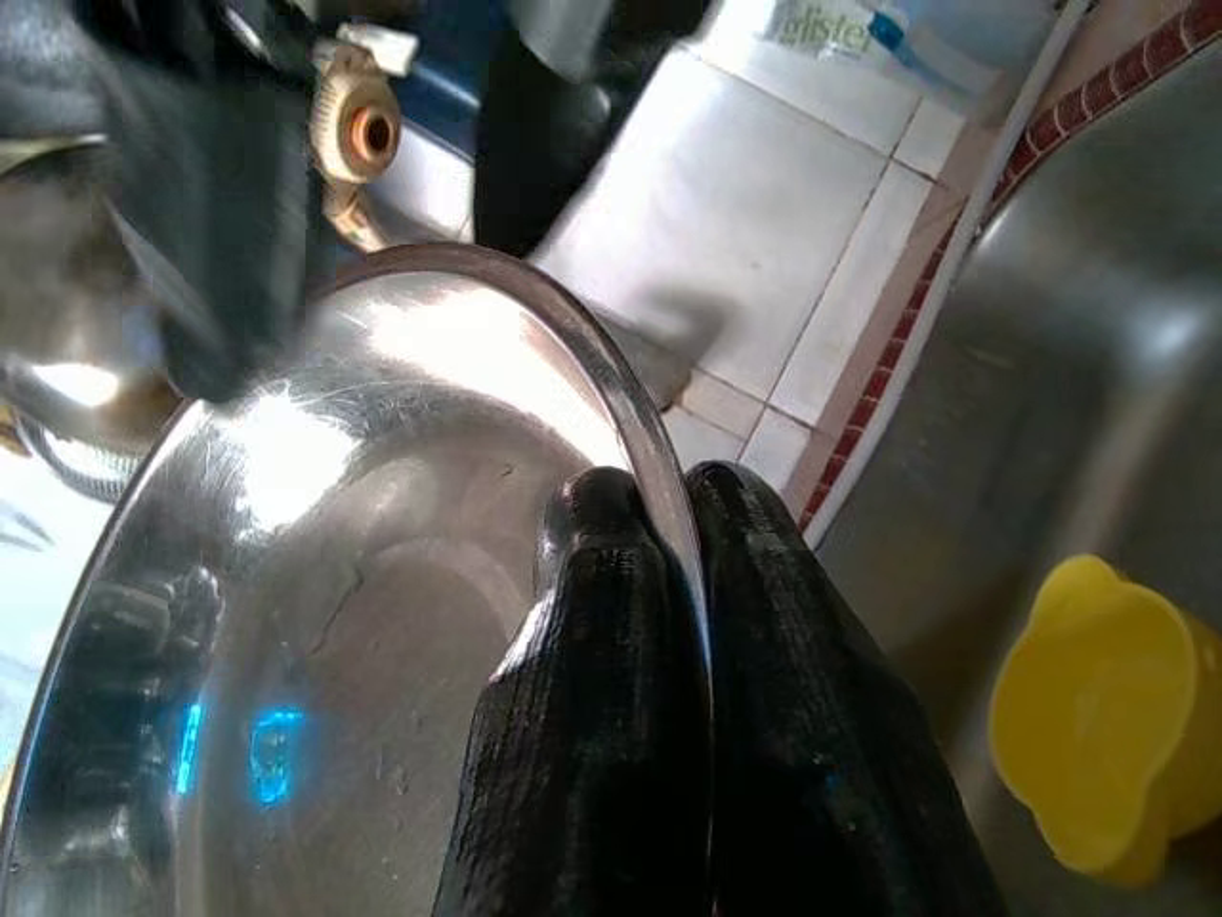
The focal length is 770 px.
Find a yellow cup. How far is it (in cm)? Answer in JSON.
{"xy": [1104, 715], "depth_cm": 32.8}
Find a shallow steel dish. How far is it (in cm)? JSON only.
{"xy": [308, 591], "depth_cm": 18.4}
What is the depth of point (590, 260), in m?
0.530
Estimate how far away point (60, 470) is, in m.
0.475
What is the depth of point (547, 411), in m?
0.137
